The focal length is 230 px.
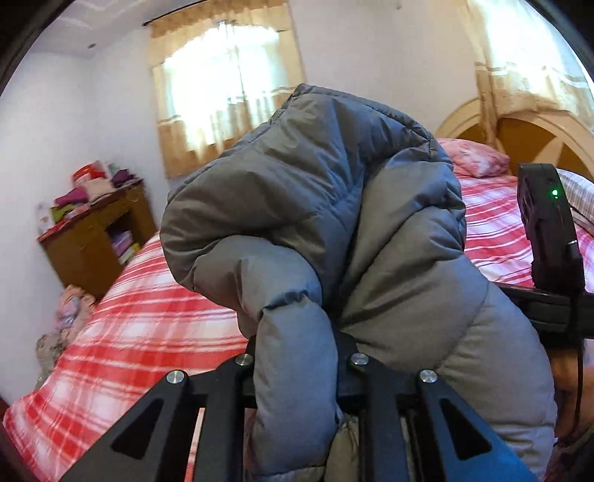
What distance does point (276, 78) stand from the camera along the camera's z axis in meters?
1.462

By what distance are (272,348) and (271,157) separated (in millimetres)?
81

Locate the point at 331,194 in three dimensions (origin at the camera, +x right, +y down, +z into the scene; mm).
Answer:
(15, -29, 104)

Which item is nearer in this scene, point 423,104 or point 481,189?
point 481,189

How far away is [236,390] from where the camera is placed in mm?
61

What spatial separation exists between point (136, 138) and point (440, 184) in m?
2.420

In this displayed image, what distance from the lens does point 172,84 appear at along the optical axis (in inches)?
52.66

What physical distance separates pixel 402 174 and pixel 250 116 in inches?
75.12

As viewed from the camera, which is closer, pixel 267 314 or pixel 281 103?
pixel 267 314

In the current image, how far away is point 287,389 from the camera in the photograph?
60 mm

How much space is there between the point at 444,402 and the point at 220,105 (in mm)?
2076

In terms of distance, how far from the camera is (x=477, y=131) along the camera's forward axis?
960 mm

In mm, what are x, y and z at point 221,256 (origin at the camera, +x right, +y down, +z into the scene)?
(-35, 0, 98)

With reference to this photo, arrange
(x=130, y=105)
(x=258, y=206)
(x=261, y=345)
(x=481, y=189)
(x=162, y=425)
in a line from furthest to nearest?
(x=130, y=105) > (x=481, y=189) > (x=258, y=206) > (x=261, y=345) > (x=162, y=425)

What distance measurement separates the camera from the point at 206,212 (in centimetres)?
9.7

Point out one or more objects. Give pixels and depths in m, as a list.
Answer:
- grey puffer jacket (327, 208): 0.104 m

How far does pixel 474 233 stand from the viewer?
1.378 feet

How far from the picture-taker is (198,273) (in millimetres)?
103
